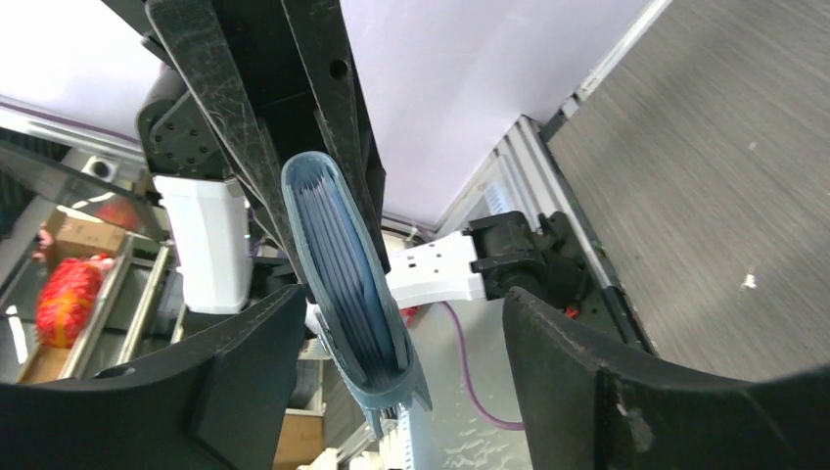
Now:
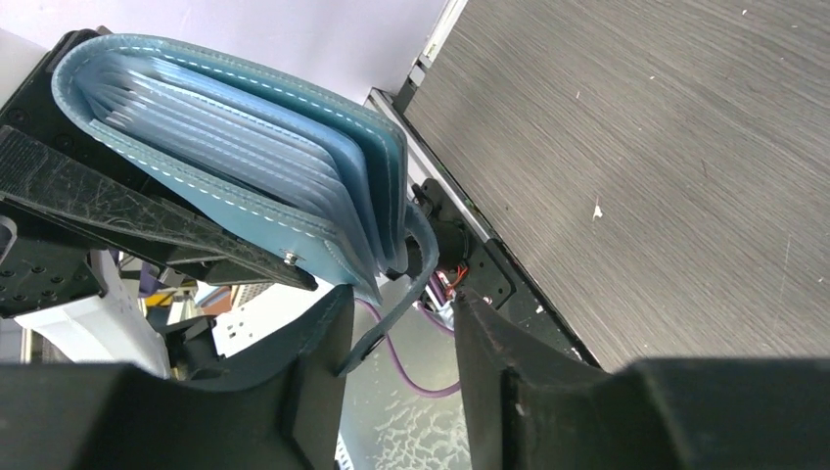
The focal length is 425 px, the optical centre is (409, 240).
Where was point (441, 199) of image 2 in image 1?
[566, 234]
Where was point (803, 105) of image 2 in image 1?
out of view
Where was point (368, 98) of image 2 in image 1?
[515, 124]
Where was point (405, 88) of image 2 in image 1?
[555, 119]
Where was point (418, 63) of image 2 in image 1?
[574, 95]
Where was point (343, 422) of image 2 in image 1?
[415, 434]
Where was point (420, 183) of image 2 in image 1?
[548, 214]
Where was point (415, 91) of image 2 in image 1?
[564, 123]
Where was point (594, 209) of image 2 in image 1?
[745, 277]
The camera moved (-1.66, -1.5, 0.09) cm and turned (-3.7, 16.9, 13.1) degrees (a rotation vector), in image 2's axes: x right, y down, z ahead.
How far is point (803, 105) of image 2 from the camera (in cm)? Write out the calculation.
Same point in image 1: out of view, so can't triangulate
Depth ≈ 29.9 cm
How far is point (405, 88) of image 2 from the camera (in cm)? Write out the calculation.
Same point in image 1: (555, 119)
Lens distortion: small
Corrected for the turn = (555, 119) rotated by (3.7, -16.9, -13.1) degrees = (394, 80)
Disparity in x = 394 - 405 = -11 px
Pixels from centre = 394 - 409 = -15 px
Depth = (focal length × move right - pixels from centre × move ahead) / disparity = (425 × (-1.66) - (-15) × 0.09) / (-11) = (-705.5 - (-1.35)) / (-11) = -704.15 / (-11) = 64.0 cm
